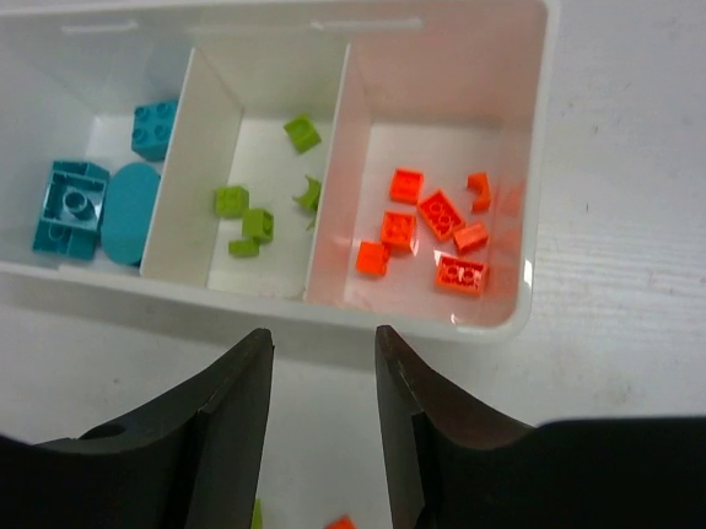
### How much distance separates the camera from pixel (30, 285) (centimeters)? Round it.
approx. 33 centimeters

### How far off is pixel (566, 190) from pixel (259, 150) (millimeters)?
approx. 180 millimeters

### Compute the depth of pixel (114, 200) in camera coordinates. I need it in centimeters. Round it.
approx. 29 centimeters

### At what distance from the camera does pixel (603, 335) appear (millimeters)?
approx. 244 millimeters

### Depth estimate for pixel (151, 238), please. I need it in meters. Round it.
approx. 0.24 meters

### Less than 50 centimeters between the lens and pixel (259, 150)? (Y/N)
Y

